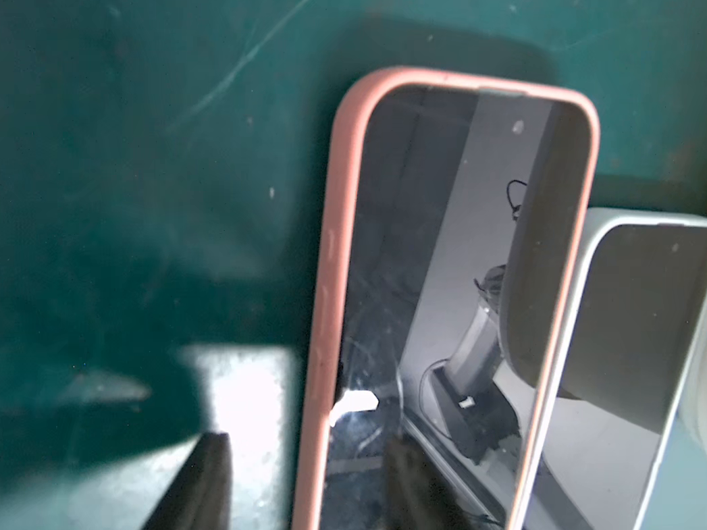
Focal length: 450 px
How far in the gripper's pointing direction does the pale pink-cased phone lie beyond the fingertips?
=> 2.9 centimeters
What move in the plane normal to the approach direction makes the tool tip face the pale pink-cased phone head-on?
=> right 1.4 centimeters, up 6.8 centimeters
